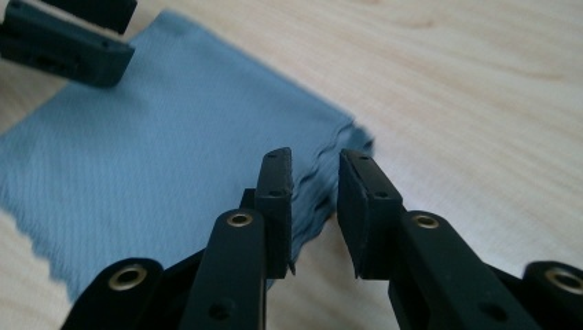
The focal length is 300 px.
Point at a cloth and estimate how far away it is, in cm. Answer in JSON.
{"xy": [129, 161], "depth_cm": 13.1}
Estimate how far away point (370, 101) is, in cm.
14.0
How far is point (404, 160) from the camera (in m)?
0.126
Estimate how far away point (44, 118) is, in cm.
14.3
